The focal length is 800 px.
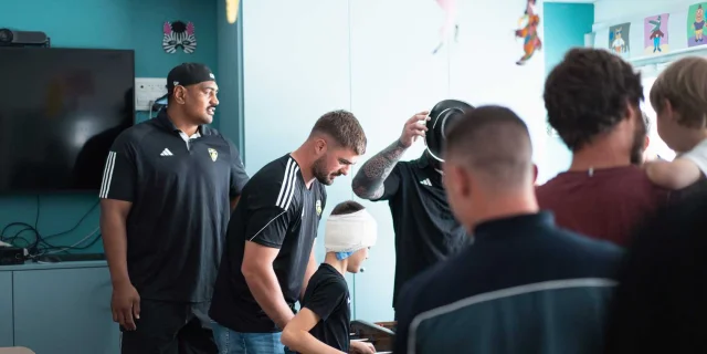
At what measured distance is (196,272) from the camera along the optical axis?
3115 millimetres

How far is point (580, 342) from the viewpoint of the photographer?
1.05 m

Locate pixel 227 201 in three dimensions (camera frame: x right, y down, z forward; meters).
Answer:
(-0.51, 0.10, 3.26)

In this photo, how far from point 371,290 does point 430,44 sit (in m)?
1.23

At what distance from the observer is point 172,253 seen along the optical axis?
3094 mm

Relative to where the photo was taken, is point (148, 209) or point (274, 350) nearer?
point (274, 350)

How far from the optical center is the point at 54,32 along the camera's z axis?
419cm

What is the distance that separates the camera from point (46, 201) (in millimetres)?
4199

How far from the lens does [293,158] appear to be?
2.60 m

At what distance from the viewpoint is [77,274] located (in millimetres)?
3746

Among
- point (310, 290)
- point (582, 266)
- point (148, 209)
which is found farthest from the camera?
point (148, 209)

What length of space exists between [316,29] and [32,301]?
5.97 feet

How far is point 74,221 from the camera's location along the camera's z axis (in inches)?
166

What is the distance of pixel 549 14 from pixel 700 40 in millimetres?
1124

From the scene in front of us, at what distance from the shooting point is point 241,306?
101 inches

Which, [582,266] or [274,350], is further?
[274,350]

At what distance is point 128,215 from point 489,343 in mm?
2295

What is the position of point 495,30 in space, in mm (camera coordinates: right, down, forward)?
(716, -738, 4051)

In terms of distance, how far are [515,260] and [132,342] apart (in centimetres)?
236

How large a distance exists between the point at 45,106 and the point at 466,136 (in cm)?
339

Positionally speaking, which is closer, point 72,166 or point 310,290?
point 310,290

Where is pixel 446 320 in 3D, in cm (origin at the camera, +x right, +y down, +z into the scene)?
(12, 19, 104)

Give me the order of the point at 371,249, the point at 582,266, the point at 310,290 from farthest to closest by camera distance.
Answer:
the point at 371,249
the point at 310,290
the point at 582,266
